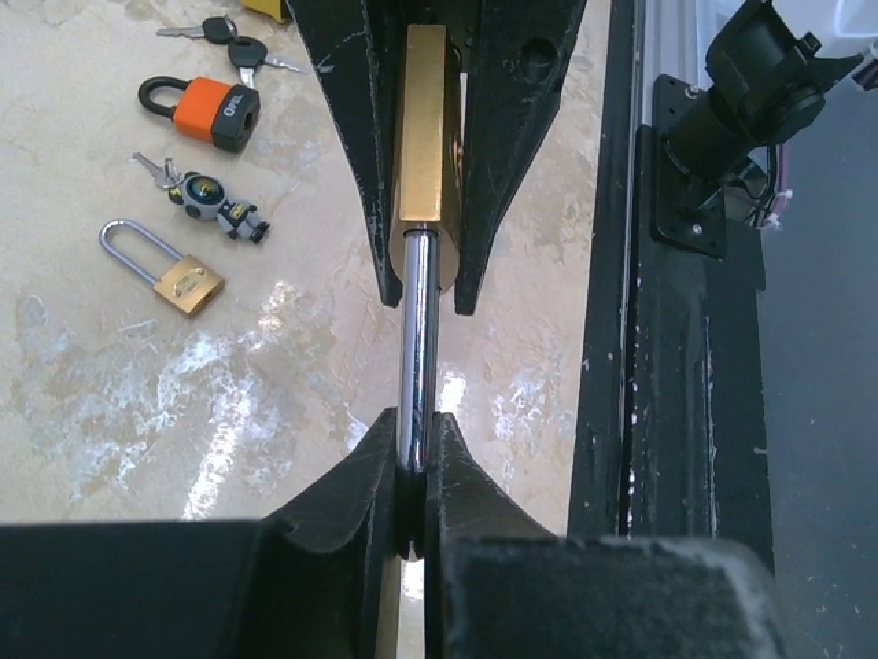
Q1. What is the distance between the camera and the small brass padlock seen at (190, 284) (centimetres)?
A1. 30.6 cm

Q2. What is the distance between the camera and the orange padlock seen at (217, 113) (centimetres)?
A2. 34.1 cm

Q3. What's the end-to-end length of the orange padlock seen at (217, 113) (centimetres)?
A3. 7.5 cm

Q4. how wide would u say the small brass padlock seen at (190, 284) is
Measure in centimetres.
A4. 2.5 cm

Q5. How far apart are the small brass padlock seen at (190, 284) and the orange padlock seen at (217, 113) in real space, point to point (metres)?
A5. 0.119 m

